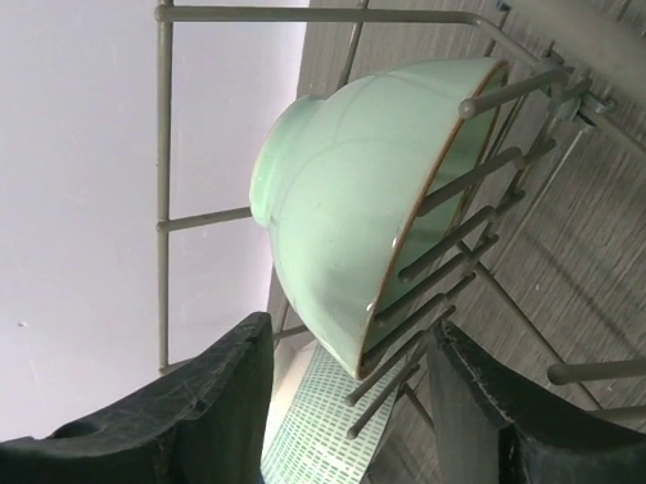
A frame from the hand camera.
Query: Say the depth of point <260, 362>. Answer in meters.
Result: 0.128 m
Query: What is the distance between the camera and point <272, 195> (meters)?
Result: 0.188 m
Query: From point <468, 306>, how far is point <272, 195> (meters)?
Result: 0.168 m
Query: Verify: point <190, 144> has smaller depth from the camera than point <445, 354>.
Result: no
